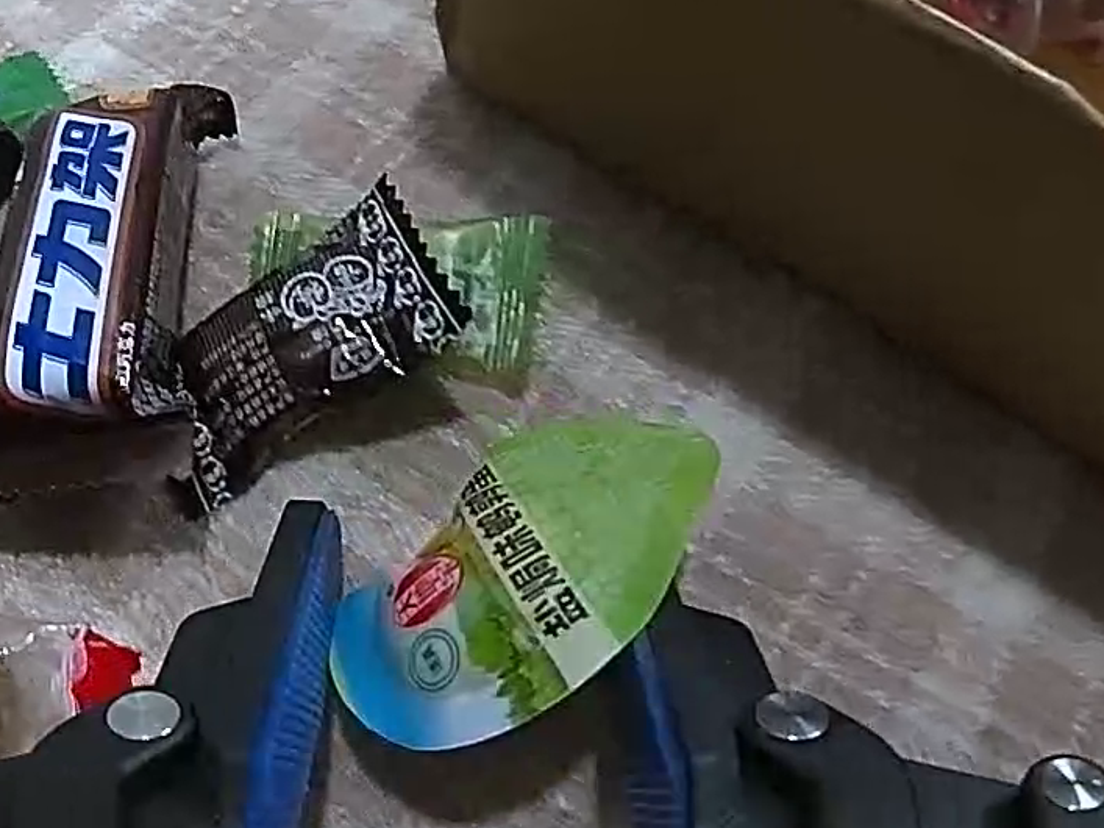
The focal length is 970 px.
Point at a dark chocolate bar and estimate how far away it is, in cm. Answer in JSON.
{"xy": [364, 308], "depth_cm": 13.3}
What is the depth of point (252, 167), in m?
0.17
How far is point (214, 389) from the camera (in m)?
0.13
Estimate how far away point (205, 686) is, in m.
0.09
